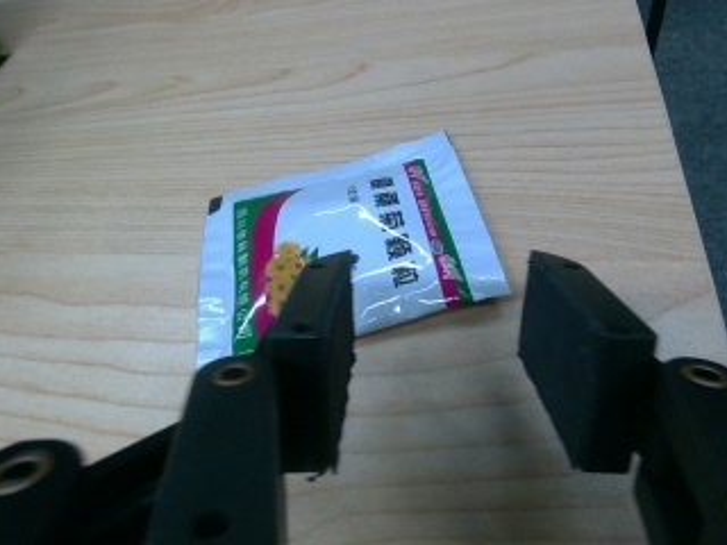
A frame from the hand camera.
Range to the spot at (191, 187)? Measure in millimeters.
181 millimeters.
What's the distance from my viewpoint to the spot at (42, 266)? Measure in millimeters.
173 millimeters.
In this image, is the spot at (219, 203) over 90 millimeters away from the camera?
Yes.
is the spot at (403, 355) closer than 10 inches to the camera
Yes.
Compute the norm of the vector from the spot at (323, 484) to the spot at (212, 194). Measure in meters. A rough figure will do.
0.11 meters.
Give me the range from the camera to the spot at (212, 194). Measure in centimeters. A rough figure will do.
18 centimeters.
